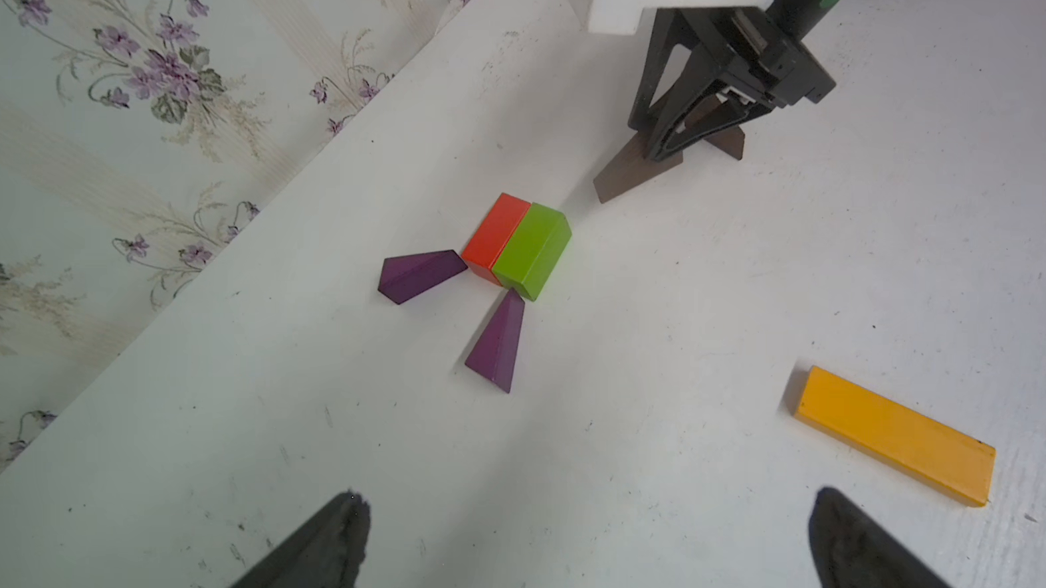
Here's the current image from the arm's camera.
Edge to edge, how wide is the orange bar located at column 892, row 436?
Something like 3.1 cm.

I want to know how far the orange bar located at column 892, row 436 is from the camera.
Estimated at 24.1 cm.

